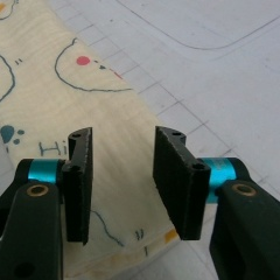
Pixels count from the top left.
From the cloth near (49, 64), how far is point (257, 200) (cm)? 12
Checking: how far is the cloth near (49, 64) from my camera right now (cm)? 14
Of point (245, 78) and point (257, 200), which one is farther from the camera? point (245, 78)
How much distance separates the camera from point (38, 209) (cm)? 6
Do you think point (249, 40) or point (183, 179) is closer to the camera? point (183, 179)
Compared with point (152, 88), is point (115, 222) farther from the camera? nope
